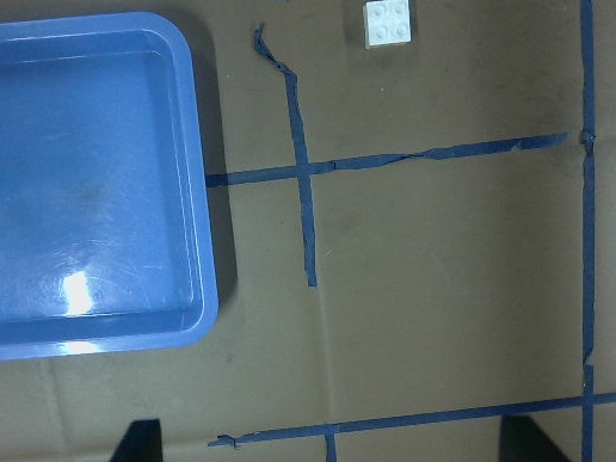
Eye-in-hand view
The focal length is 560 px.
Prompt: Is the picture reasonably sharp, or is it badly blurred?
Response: Reasonably sharp

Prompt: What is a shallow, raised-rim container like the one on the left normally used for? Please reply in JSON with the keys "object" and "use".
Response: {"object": "tray", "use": "holding or carrying items"}

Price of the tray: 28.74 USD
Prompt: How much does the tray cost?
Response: The tray costs 28.74 USD.

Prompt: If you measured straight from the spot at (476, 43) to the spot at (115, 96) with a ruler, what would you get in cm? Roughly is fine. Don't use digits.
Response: Twenty-nine centimetres.

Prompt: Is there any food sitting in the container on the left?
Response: No, the container has no food in it.

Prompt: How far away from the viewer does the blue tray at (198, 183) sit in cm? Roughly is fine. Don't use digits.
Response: Forty-three centimetres.

